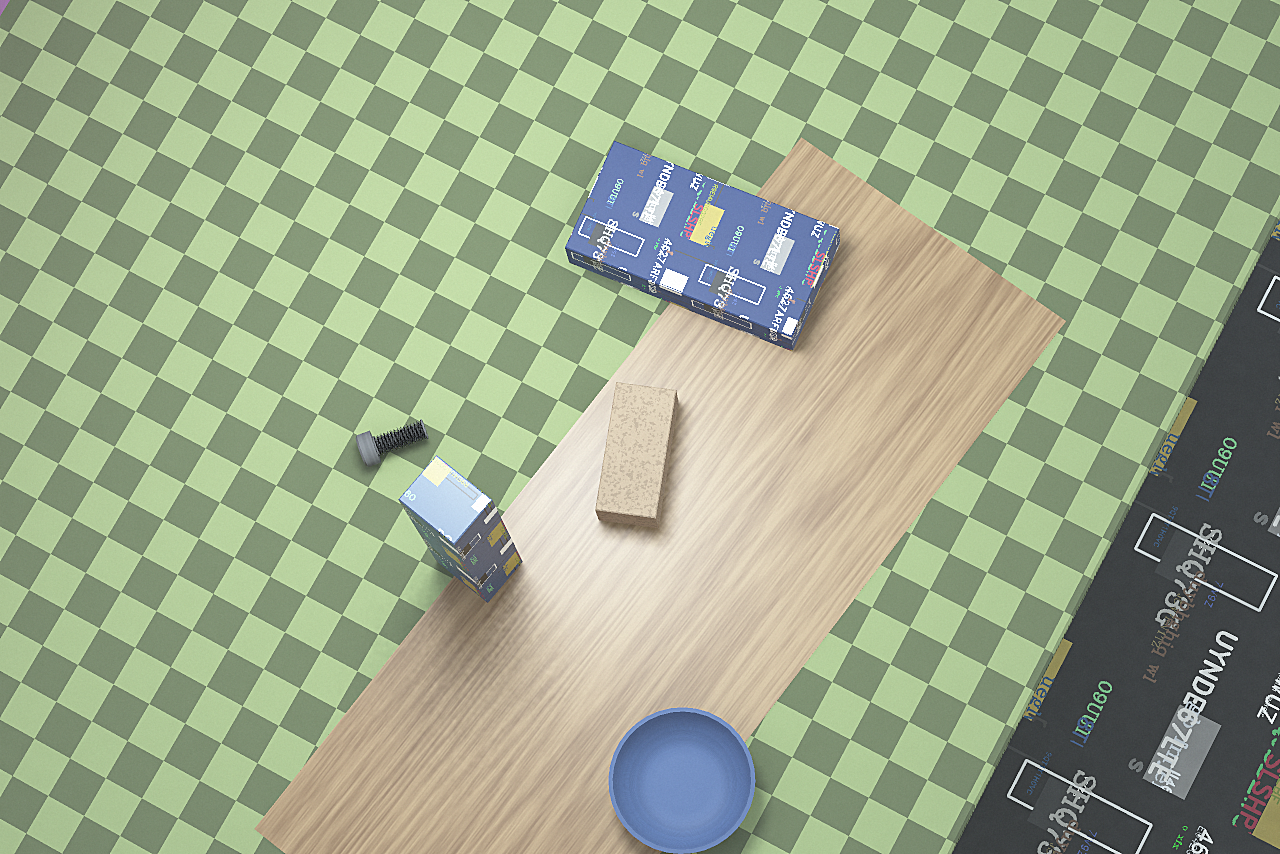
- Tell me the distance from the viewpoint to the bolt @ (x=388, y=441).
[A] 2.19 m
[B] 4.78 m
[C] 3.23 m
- A
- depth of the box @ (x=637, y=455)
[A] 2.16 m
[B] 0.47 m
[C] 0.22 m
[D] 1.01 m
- A
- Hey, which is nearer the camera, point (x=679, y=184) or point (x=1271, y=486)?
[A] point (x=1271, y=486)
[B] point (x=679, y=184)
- B
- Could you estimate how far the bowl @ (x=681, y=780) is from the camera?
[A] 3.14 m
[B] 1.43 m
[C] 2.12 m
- C
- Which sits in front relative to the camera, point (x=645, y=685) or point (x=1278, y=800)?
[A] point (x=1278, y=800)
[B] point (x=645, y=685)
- B
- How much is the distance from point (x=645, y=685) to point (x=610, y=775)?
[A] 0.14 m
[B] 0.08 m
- B
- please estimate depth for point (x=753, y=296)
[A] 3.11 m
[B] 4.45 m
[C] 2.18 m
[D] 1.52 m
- C
